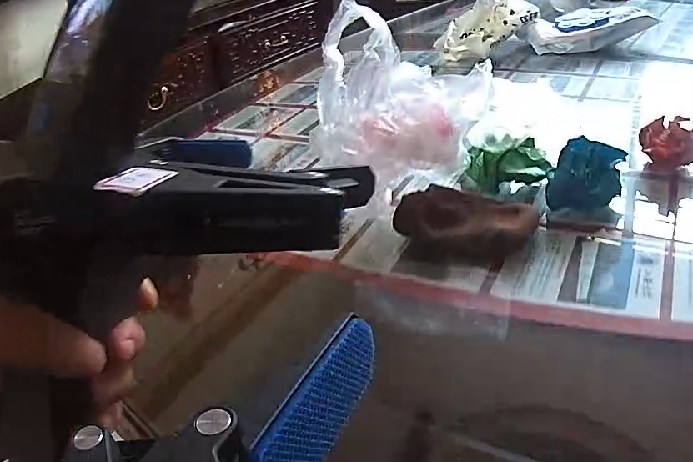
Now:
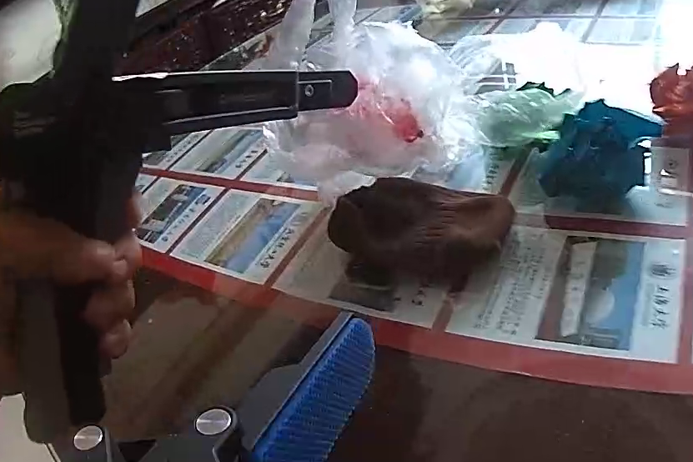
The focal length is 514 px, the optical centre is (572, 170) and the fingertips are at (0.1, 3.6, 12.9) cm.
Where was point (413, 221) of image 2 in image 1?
[460, 216]
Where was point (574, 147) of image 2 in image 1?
[574, 169]
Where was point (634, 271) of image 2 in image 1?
[628, 260]
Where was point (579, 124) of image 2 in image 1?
[573, 153]
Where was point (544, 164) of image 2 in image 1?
[551, 185]
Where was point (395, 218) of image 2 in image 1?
[444, 213]
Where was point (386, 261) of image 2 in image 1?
[438, 245]
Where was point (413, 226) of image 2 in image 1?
[461, 220]
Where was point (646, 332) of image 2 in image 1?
[637, 299]
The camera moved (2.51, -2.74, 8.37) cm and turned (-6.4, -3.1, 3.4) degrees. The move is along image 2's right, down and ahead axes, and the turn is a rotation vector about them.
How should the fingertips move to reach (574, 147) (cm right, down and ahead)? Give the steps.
Match in image 1: (574, 169)
Lens distortion: small
With the camera's turn undone = (574, 169) rotated by (6.4, 3.1, -3.4) degrees = (600, 110)
Shift in y = 110 - 147 = -37 px
Pixels from centre = 110 - 170 = -60 px
Depth = (focal length * move down - pixels from centre * move ahead) / shift = (514 * (-2.74) - (-60) * 8.37) / (-37) = (-1408.36 - (-502.2)) / (-37) = -906.16 / (-37) = 24.5 cm
Right of the camera = (x - centre x) * depth / focal length = (574 - 572) * 24.5 / 514 = 0.1 cm
Down from the camera = (y - centre y) * depth / focal length = (147 - 170) * 24.5 / 514 = -1.1 cm
From the fingertips = (right, down, depth) - fingertips = (0.1, -1.1, 24.5) - (0.1, 3.6, 12.9) = (0.0, -4.7, 11.6) cm
Between the fingers? no
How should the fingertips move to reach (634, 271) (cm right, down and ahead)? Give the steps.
Match in image 1: (628, 260)
Lens distortion: small
With the camera's turn undone = (628, 260) rotated by (6.4, 3.1, -3.4) degrees = (659, 198)
Shift in y = 198 - 271 = -73 px
Pixels from centre = 198 - 170 = 28 px
Depth = (focal length * move down - pixels from centre * move ahead) / shift = (514 * (-2.74) - 28 * 8.37) / (-73) = (-1408.36 - 234.36) / (-73) = -1642.72 / (-73) = 22.5 cm
Right of the camera = (x - centre x) * depth / focal length = (634 - 572) * 22.5 / 514 = 2.7 cm
Down from the camera = (y - centre y) * depth / focal length = (271 - 170) * 22.5 / 514 = 4.4 cm
From the fingertips = (right, down, depth) - fingertips = (2.7, 4.4, 22.5) - (0.1, 3.6, 12.9) = (2.6, 0.8, 9.6) cm
Between the fingers? no
